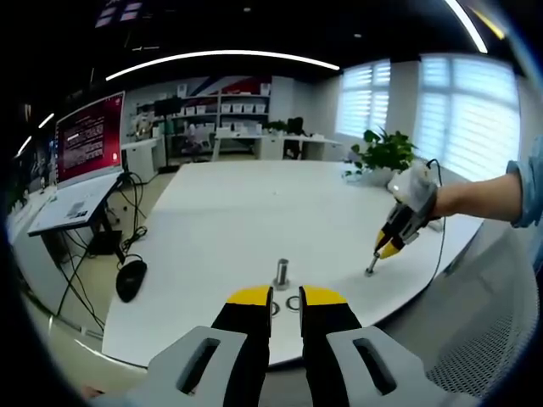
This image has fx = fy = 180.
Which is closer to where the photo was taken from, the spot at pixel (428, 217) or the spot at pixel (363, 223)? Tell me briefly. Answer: The spot at pixel (428, 217) is nearer the lens.
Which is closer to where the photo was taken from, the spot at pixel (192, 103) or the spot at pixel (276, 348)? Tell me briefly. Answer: The spot at pixel (276, 348) is nearer the lens.
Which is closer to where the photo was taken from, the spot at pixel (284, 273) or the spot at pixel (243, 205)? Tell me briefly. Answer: The spot at pixel (284, 273) is nearer the lens.
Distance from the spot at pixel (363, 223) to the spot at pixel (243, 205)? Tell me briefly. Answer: approx 0.428 metres
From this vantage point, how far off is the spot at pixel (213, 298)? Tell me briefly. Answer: It's roughly 0.291 metres from the lens.
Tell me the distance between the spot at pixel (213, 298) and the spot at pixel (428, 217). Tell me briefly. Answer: Roughly 0.432 metres.
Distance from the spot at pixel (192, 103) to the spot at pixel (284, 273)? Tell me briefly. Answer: Straight line: 6.019 metres.
